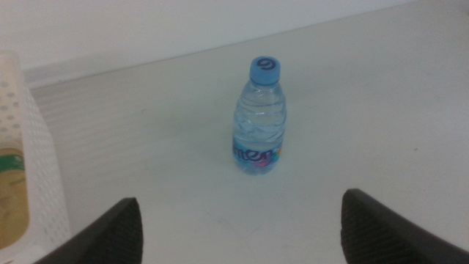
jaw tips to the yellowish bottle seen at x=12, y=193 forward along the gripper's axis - 23 cm
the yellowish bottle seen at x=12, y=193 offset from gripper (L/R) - left: 25 cm
